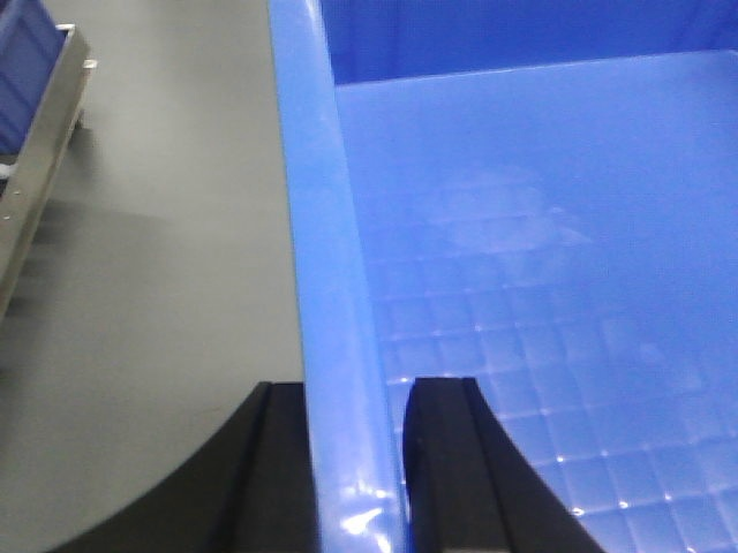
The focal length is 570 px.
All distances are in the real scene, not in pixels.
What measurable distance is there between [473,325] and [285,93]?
169 millimetres

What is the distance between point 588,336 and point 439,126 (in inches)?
5.50

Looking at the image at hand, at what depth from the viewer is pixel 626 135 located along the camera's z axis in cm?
33.0

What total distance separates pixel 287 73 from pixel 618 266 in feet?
0.714

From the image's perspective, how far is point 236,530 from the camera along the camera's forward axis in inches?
2.90

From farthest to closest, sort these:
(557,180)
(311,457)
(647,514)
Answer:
(557,180)
(647,514)
(311,457)

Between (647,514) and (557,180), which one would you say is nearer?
(647,514)

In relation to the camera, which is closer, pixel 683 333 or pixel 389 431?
pixel 389 431

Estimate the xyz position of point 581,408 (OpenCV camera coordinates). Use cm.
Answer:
(10.0, 6.9, 25.0)

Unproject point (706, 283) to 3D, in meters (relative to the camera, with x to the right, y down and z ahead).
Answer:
(0.192, 0.018, 0.312)

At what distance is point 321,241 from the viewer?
11.6cm

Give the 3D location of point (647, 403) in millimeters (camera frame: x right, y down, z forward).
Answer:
(131, 68, 256)

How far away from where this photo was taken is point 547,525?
0.071 metres

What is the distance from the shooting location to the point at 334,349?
0.104 meters

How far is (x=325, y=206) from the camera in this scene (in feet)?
0.403

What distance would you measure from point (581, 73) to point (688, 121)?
68 mm

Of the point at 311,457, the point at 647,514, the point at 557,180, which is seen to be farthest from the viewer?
the point at 557,180

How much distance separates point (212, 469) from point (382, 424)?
4.1 centimetres

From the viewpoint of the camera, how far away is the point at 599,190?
313 mm

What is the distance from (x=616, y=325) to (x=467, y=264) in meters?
0.073

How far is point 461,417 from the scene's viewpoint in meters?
0.094

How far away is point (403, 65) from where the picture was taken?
0.351 meters

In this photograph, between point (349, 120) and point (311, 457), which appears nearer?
point (311, 457)
